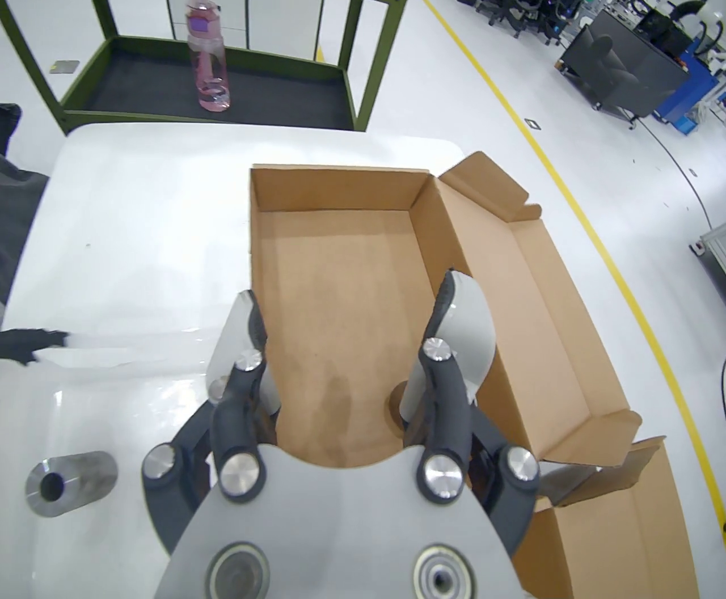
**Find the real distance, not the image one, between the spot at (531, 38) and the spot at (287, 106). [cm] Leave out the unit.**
416.3

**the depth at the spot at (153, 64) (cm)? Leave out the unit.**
69.0

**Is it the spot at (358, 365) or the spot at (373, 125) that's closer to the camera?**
spot at (358, 365)

